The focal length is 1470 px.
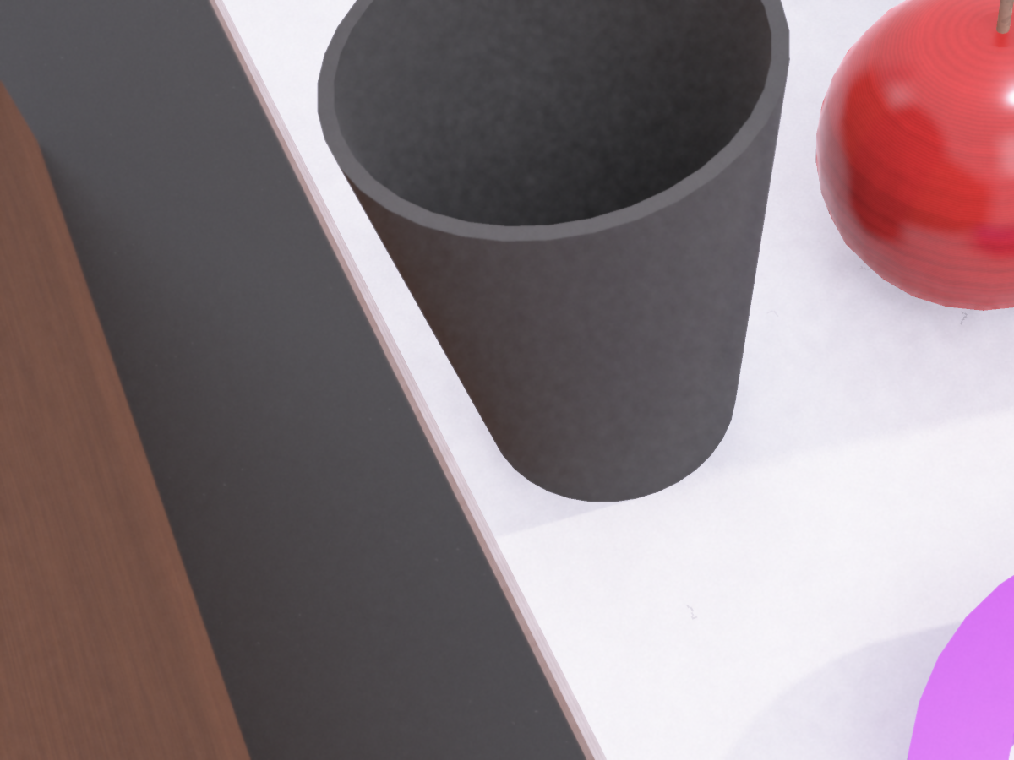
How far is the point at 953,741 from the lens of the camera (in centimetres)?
25.4

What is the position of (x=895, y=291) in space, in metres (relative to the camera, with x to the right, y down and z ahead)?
(0.089, -0.020, 0.339)

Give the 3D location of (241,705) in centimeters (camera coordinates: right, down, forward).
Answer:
(-22.9, 28.1, 126.9)

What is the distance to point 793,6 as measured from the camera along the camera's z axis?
0.40 metres

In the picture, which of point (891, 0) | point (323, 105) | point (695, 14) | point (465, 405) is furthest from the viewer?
point (891, 0)

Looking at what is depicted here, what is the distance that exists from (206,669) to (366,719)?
0.460ft

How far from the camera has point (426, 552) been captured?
1325 mm

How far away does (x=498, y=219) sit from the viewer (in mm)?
319

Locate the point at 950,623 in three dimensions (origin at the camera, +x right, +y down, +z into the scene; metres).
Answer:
(0.088, 0.048, 0.291)

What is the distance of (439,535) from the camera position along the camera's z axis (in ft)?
4.37

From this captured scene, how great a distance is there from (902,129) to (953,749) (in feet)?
0.39

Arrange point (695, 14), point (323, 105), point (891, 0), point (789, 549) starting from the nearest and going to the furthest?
point (323, 105) < point (695, 14) < point (789, 549) < point (891, 0)

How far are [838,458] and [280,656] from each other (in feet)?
3.40

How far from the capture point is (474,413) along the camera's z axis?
0.34 metres

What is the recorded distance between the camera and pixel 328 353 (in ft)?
4.83

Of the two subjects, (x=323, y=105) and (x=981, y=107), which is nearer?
(x=323, y=105)

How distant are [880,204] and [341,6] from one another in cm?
19.2

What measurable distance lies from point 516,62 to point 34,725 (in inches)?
19.84

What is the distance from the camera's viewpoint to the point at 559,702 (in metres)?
0.32

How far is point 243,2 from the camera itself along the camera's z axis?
43.5 cm

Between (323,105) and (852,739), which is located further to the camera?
(852,739)

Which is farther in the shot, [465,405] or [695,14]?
[465,405]

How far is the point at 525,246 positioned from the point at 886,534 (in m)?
0.12
